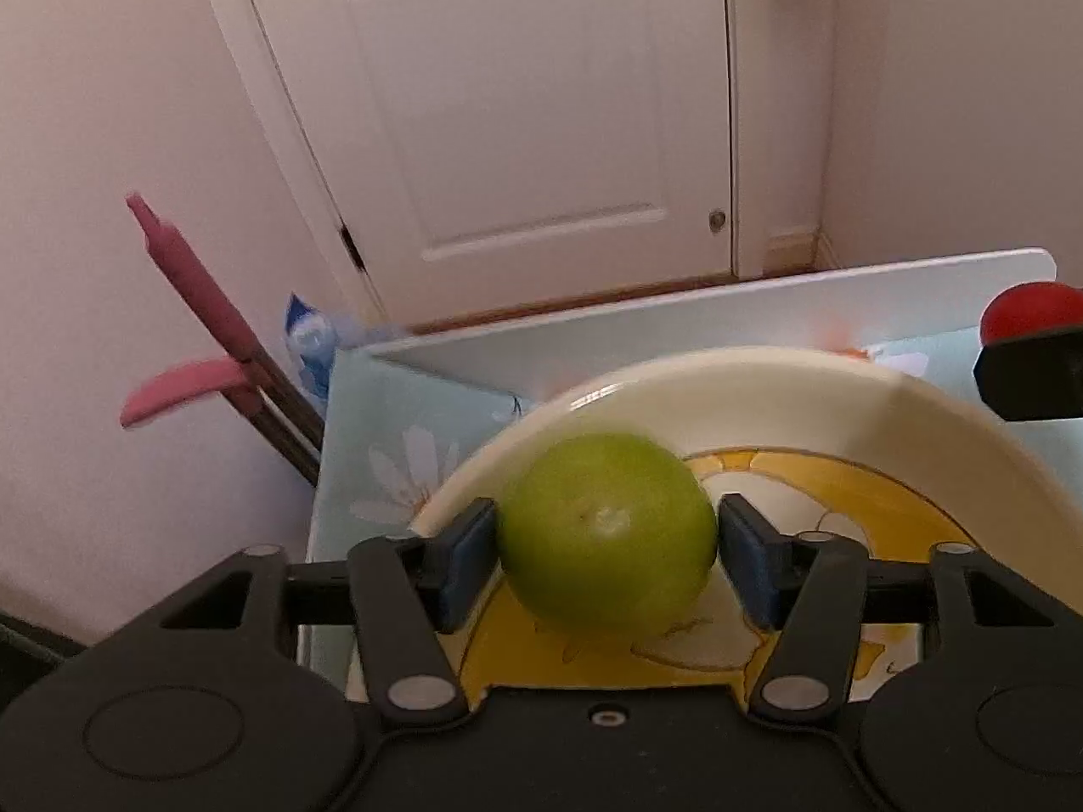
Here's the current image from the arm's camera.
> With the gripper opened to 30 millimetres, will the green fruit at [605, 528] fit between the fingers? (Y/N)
N
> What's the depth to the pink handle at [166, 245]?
252 millimetres
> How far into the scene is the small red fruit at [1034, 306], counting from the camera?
120 millimetres
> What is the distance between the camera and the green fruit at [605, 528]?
120 millimetres
